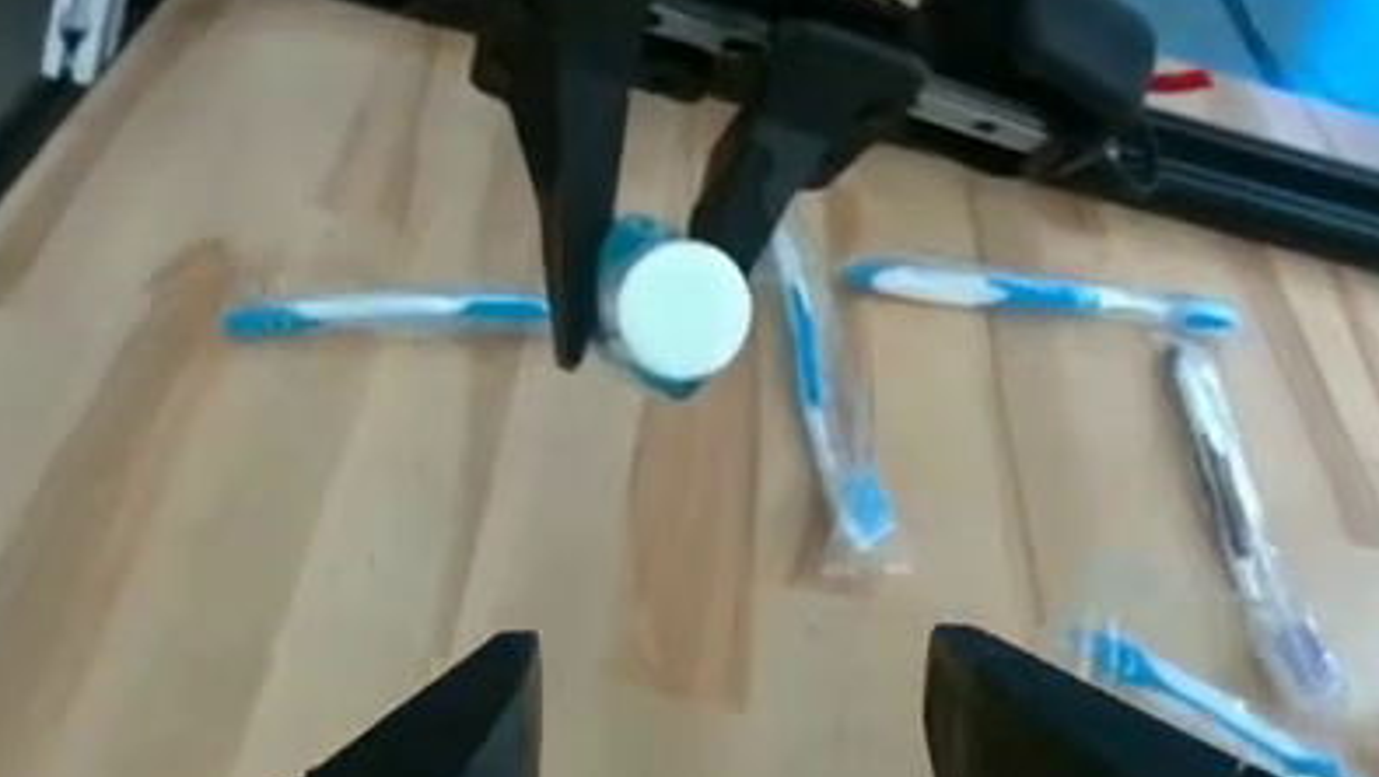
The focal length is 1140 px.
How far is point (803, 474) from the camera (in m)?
0.40
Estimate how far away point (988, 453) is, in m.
0.42
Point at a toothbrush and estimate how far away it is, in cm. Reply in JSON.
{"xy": [953, 288], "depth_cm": 47.5}
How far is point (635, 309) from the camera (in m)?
0.18
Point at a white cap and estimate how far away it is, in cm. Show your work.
Pixel: (680, 309)
Endpoints: (633, 262), (730, 359)
Span in pixels = √((730 − 633)² + (359 − 262)²) = 137 px
Real span ≈ 2.2 cm
Distance from the camera = focal length × real span ÷ span in pixels = 1140 × 2.2 ÷ 137 = 18.3 cm
